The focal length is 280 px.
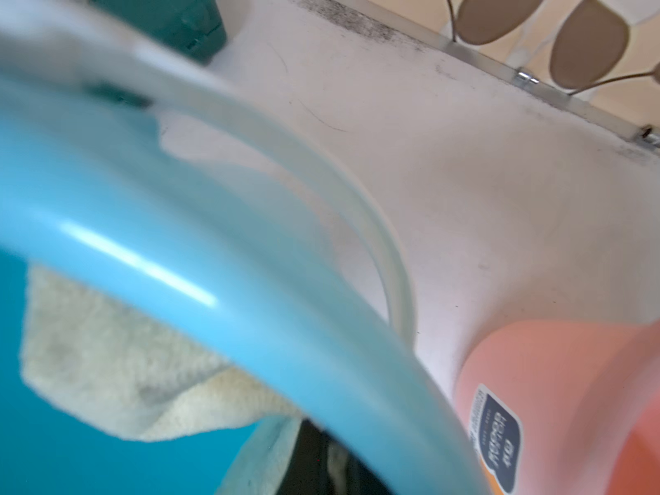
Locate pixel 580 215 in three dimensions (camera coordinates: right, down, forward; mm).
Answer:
(289, -34, 312)

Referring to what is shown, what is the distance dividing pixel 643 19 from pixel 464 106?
15.9 centimetres

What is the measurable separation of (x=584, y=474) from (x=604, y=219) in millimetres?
309

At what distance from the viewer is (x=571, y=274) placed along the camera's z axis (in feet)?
0.99

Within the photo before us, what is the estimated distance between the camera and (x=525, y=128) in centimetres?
32.8

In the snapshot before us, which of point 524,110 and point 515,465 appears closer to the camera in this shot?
point 515,465

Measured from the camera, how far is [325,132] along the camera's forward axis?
1.077ft

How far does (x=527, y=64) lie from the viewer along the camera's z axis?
32.9 cm

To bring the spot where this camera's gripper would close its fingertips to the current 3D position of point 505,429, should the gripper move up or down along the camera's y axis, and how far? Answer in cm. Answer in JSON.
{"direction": "down", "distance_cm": 5.9}

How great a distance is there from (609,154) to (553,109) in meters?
0.08

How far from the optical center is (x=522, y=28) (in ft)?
0.98

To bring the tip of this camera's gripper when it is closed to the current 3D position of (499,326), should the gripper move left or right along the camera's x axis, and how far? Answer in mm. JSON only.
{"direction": "right", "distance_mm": 179}

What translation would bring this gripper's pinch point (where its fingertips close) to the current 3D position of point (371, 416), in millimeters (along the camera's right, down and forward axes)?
(6, -17, -39)

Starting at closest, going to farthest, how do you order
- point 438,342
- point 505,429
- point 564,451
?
point 564,451
point 505,429
point 438,342

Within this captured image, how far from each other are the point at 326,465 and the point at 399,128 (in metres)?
0.33

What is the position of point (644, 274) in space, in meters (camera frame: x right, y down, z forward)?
(0.351, 0.028, 0.301)

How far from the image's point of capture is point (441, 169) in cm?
32.1

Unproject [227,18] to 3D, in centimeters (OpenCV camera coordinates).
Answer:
(-13.0, -27.1, 35.1)

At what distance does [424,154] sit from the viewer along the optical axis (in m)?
0.32

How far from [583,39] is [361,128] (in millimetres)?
247

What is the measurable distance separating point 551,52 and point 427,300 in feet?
0.98

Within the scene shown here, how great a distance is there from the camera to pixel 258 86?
337mm

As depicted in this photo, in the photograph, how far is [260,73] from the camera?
0.34 metres

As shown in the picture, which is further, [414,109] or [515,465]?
[414,109]

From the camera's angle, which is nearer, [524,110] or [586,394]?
[586,394]

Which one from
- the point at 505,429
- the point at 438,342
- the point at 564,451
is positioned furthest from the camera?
the point at 438,342

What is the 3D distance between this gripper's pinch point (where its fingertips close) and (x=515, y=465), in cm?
14.1
